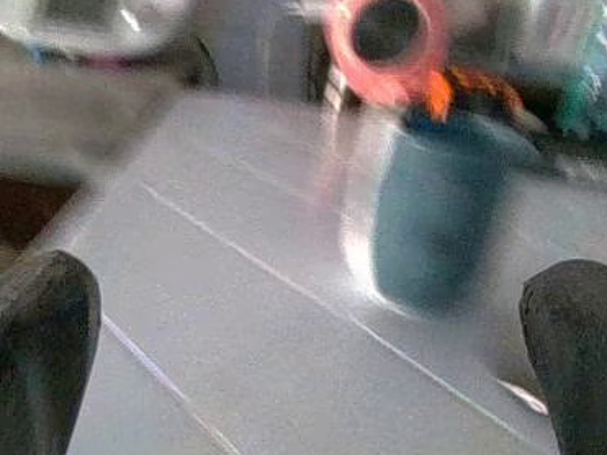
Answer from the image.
Question: how far away is point <391, 383> from the mug at <432, 218>
(Unit: mm) Format: JSON
Answer: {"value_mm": 83}

Question: Is the mug at <432, 218> more than 180 millimetres from where the picture was taken? Format: JSON
Answer: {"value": true}

Question: Is point <391, 383> further away from the camera than point <324, 450>? Format: JSON
Answer: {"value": true}

Question: How far from the camera would you say point <447, 365> is? (Unit: mm) Format: JSON
Answer: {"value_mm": 308}

Question: How far away from the viewer does point <529, 316> sit? (Unit: mm) Format: JSON
Answer: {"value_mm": 105}

Question: Is the separation between point <251, 300> and the camera under 700 millimetres? Format: JSON
Answer: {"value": true}

